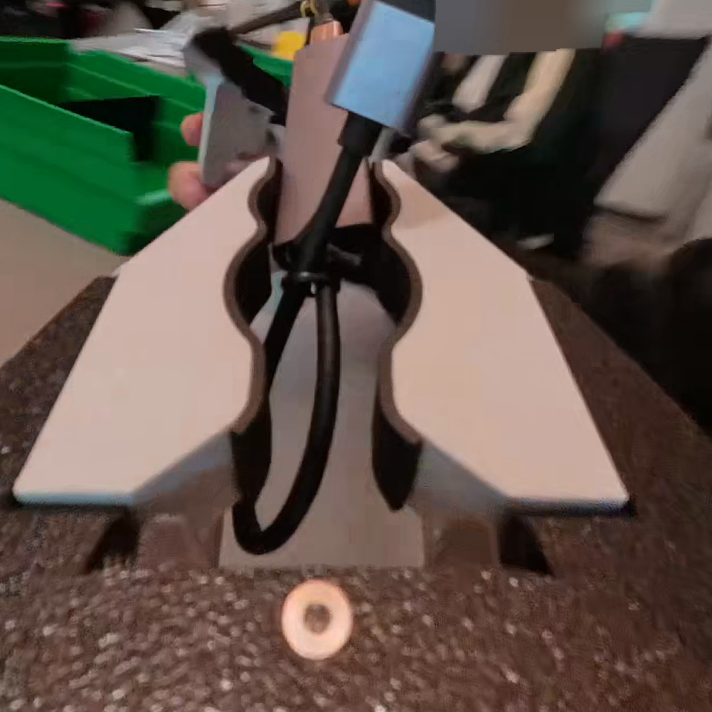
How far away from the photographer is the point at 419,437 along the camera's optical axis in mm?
75

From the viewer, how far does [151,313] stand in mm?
87

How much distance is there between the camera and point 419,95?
9.4 cm

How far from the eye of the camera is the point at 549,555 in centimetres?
6.6

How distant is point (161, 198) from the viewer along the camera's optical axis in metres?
0.410

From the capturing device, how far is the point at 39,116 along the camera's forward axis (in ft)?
1.243

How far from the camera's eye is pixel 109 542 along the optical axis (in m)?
0.065

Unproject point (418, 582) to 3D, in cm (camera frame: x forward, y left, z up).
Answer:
(5.9, -0.5, -1.9)

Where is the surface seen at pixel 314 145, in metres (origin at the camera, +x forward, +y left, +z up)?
(0.120, 0.010, 0.048)

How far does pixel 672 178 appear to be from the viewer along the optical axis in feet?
12.448

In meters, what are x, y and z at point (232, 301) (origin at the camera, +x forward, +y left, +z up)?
(0.091, 0.020, 0.010)

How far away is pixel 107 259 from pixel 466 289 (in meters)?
0.394

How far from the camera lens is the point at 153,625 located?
0.055 meters
